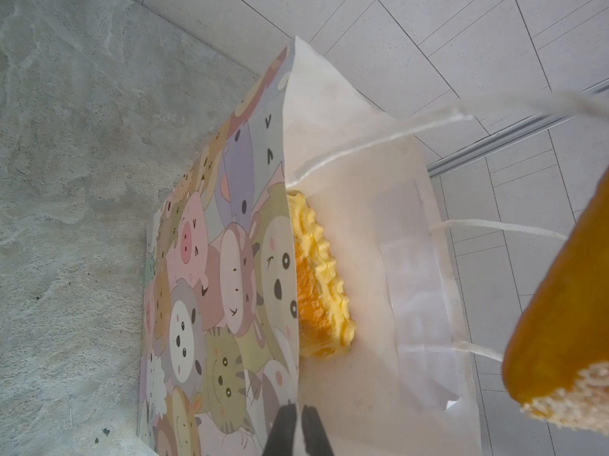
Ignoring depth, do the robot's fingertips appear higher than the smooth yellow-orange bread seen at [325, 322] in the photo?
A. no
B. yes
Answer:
A
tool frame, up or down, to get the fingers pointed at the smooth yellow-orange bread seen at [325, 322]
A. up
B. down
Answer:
B
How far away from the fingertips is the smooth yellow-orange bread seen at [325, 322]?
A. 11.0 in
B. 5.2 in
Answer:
B
